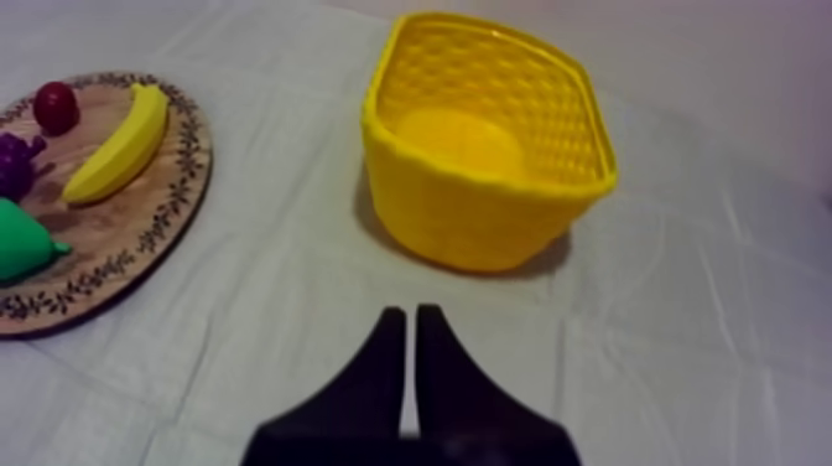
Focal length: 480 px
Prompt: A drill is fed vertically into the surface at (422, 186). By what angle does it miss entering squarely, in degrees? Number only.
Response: 80

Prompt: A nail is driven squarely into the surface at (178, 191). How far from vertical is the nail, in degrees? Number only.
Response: 6

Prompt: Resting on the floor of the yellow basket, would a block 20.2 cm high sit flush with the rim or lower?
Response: No

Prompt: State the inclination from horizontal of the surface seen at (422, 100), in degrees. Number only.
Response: 69

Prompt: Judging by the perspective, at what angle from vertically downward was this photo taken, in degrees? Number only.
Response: 40

